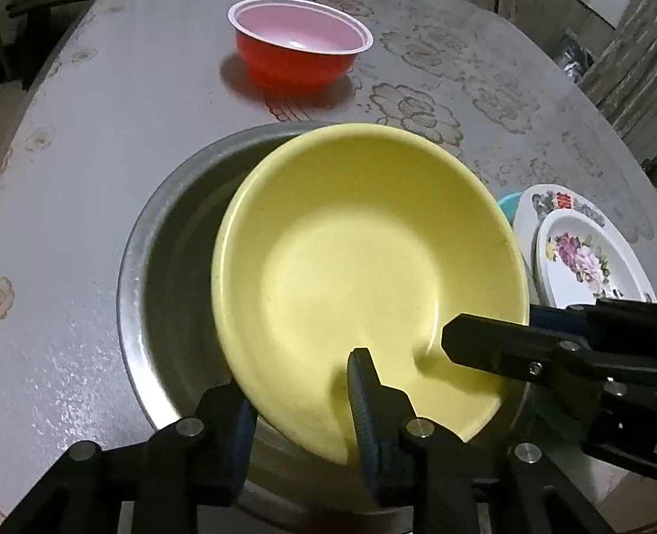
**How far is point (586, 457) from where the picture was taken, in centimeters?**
18.0 cm.

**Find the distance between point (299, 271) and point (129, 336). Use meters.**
0.067 m.

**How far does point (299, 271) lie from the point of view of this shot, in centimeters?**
13.9 cm.

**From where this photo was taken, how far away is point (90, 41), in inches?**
9.9 in.

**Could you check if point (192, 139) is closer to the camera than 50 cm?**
Yes.

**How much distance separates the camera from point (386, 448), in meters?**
0.075 m.

